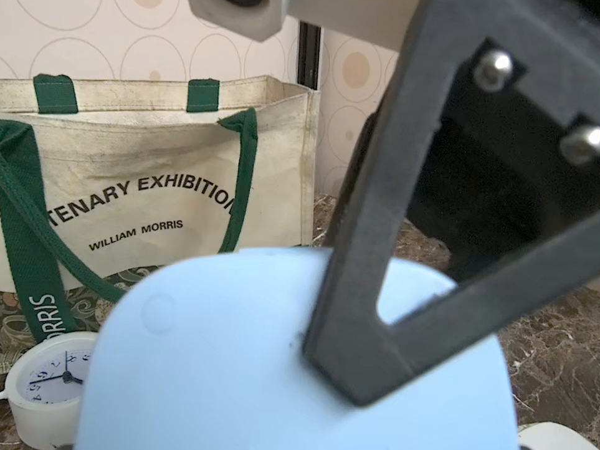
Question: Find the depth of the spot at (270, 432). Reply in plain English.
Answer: Estimated at 0.075 metres.

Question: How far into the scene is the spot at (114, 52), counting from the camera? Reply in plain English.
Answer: Roughly 0.538 metres from the viewpoint.

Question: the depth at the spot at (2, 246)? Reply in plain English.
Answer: Maybe 0.328 metres.

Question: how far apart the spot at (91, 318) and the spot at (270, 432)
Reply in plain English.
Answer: About 0.366 metres, straight-line.

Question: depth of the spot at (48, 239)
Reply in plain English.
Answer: 0.304 metres.

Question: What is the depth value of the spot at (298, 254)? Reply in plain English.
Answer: Depth: 0.083 metres.

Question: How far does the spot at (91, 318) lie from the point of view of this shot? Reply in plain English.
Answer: Estimated at 0.385 metres.

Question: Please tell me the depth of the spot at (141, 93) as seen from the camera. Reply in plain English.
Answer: I'd say 0.489 metres.

